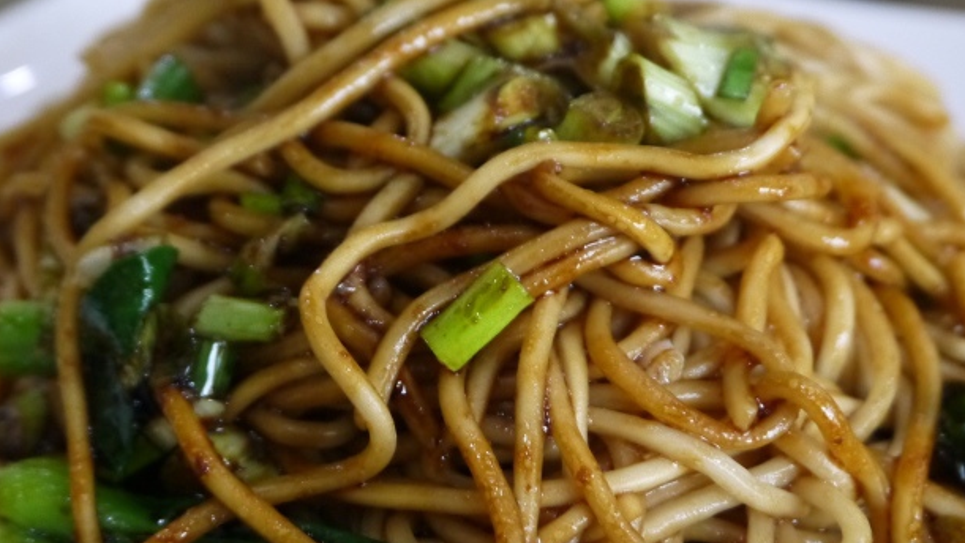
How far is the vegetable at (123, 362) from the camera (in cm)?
28.5
